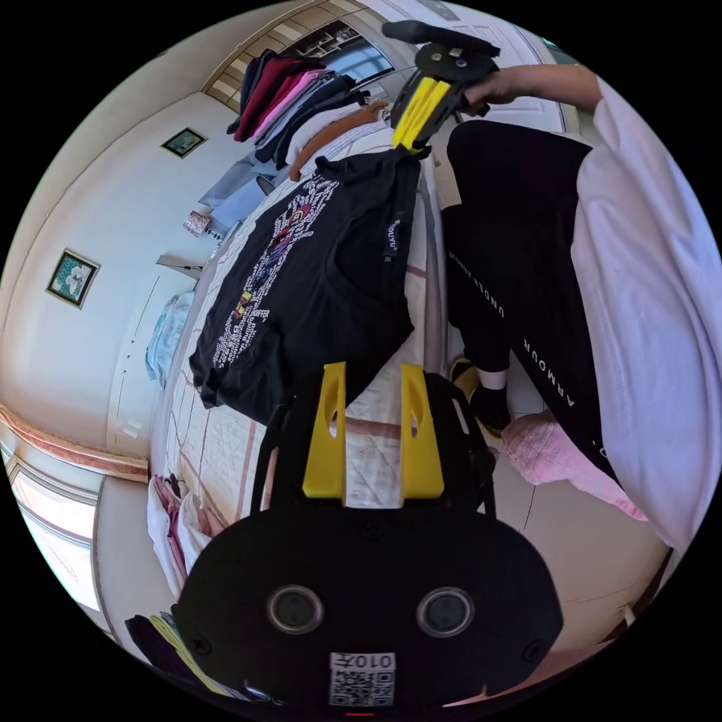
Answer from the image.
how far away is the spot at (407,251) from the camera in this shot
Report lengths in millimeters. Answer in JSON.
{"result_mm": 236}
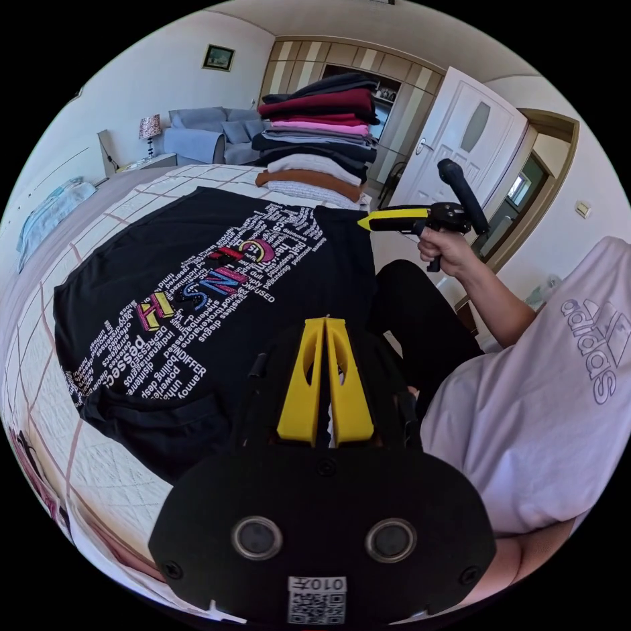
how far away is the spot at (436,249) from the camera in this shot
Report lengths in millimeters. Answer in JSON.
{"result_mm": 259}
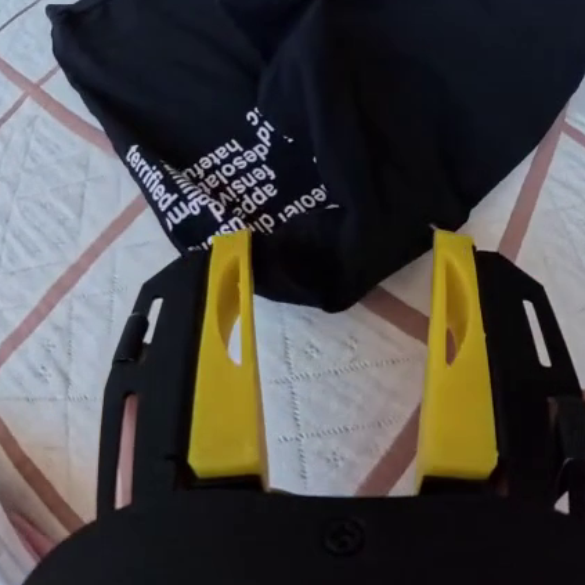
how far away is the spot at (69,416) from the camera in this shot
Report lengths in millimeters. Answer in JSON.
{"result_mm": 190}
